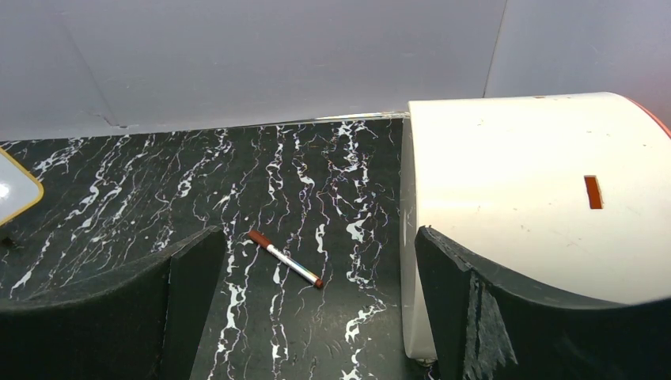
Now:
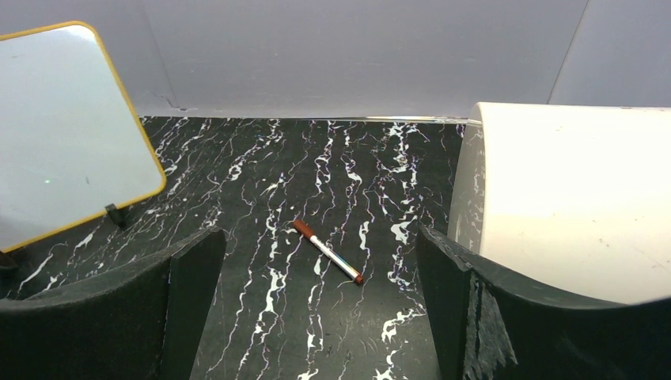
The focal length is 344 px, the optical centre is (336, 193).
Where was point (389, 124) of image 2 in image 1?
[338, 124]
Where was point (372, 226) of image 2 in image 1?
[328, 228]
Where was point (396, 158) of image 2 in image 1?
[346, 158]
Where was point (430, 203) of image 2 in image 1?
[382, 198]
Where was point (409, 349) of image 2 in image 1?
[373, 346]
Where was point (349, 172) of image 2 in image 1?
[301, 176]
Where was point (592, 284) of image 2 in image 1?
[519, 268]
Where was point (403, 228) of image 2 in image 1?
[358, 226]
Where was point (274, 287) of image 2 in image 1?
[234, 302]
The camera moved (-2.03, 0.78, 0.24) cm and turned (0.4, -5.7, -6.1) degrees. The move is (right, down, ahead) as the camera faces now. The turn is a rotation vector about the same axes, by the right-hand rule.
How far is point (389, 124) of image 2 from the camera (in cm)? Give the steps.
In image 1: (338, 124)
Lens distortion: small
Without the rotation = (338, 124) rotated by (-0.4, 5.7, 6.1) degrees = (380, 128)
Shift in x = 380 - 389 = -9 px, too small to triangulate
Depth by eye: about 69.7 cm
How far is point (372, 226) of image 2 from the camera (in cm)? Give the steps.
In image 1: (328, 228)
Lens distortion: small
Without the rotation = (328, 228) rotated by (-0.4, 5.7, 6.1) degrees = (358, 231)
Shift in x = 358 - 372 = -14 px
Pixels from centre = 358 - 336 = 22 px
Depth = (focal length * move right - pixels from centre * move ahead) / shift = (344 * (-2.03) - 22 * 0.24) / (-14) = (-698.32 - 5.28) / (-14) = -703.6 / (-14) = 50.3 cm
